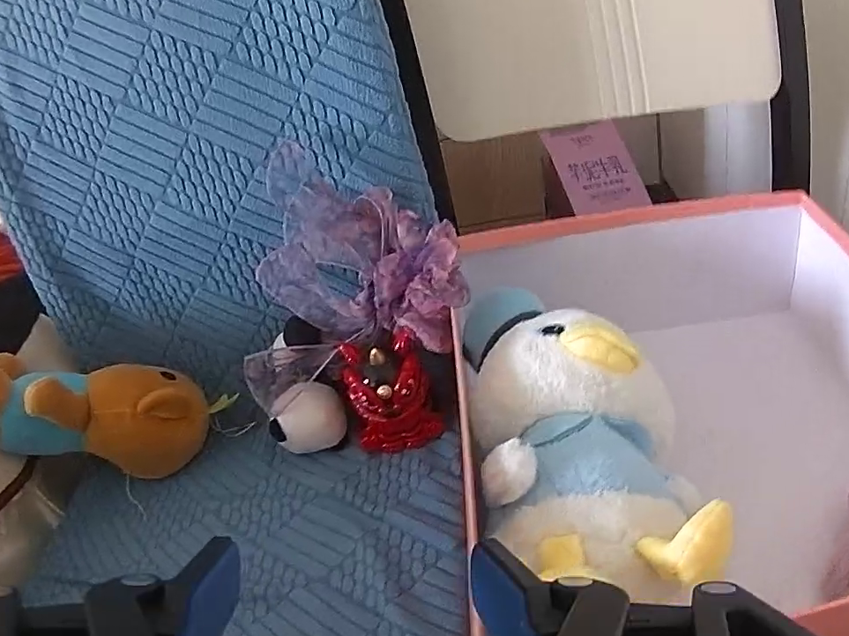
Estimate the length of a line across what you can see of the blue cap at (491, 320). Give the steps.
Real span ≈ 5.6 cm
Opposite edges: (463, 346), (525, 290)
Apparent span = sqrt((525 - 463)^2 + (346 - 290)^2) = 84 px
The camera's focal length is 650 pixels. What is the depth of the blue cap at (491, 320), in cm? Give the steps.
Depth = focal length * real span / apparent span = 650 * 5.6 / 84 = 43.3 cm
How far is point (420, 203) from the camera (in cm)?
42.7
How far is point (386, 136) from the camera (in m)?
0.40
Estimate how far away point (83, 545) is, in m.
0.48
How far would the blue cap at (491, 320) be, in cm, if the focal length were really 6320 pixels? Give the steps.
Depth = focal length * real span / apparent span = 6320 * 5.6 / 84 = 421.3 cm
